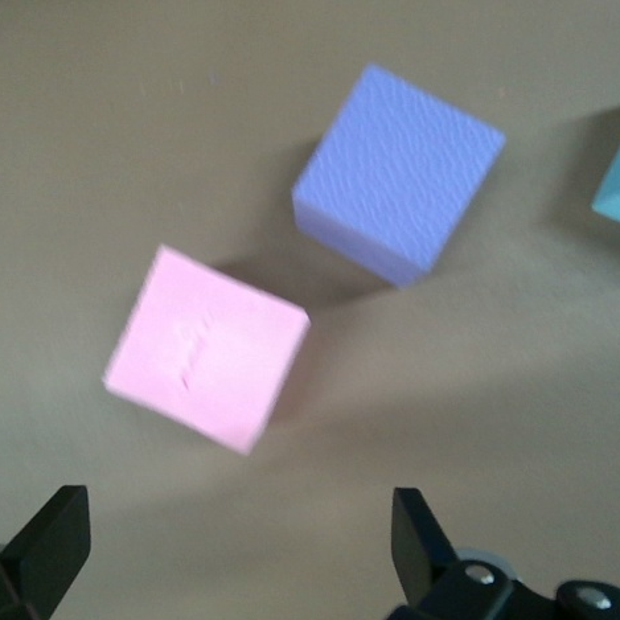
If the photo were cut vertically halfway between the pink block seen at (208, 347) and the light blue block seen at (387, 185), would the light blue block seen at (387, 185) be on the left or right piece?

right

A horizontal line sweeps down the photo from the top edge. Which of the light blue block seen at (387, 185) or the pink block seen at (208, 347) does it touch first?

the light blue block

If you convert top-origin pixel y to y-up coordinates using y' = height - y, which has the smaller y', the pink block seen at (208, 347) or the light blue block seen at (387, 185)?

the pink block

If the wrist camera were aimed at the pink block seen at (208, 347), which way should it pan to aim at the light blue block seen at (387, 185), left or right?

right

